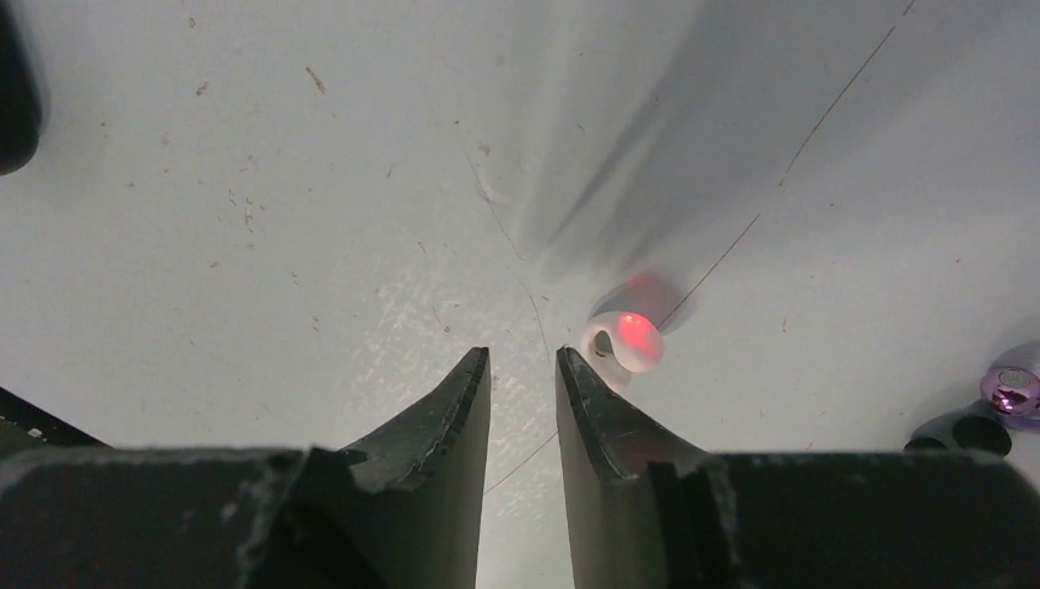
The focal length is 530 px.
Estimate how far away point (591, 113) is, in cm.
13.1
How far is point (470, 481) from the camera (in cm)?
9.0
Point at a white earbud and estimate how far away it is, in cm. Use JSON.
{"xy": [622, 342], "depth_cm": 15.5}
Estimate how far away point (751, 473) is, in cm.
3.4
